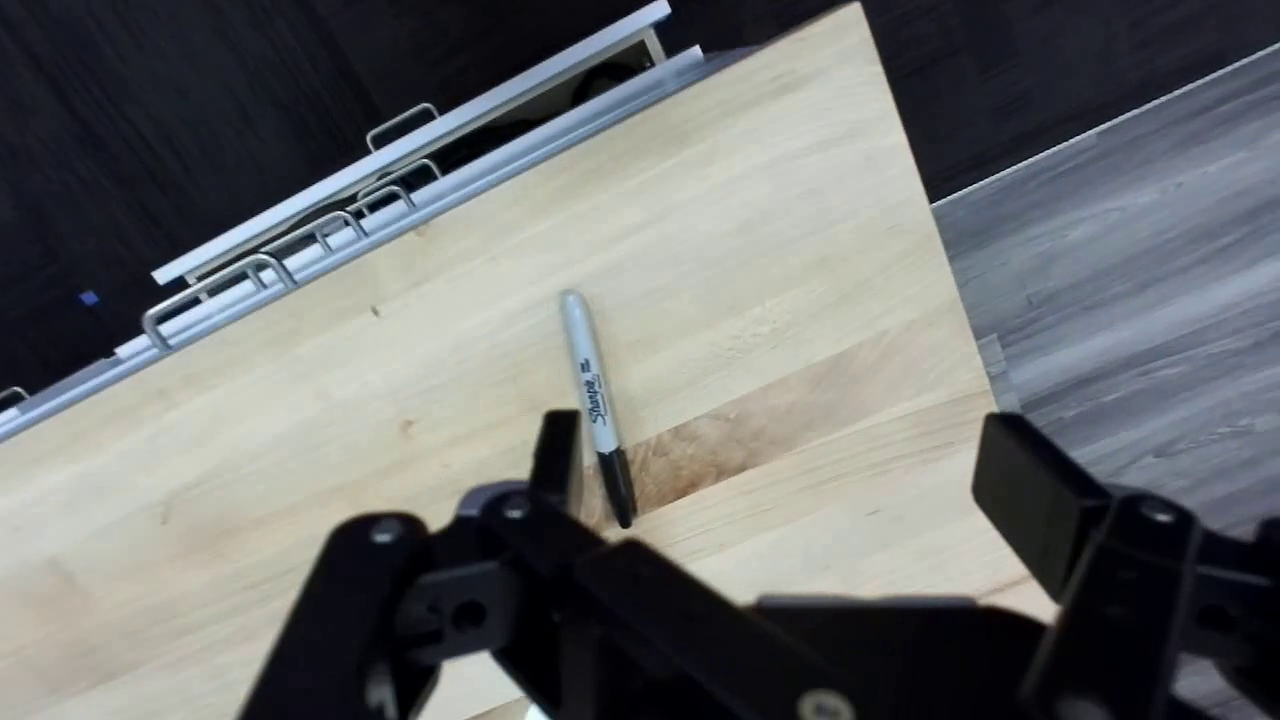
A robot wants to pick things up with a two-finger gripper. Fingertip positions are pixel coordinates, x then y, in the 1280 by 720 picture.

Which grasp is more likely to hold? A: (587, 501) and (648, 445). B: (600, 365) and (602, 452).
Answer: A

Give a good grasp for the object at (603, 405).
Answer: [[572, 422], [634, 409]]

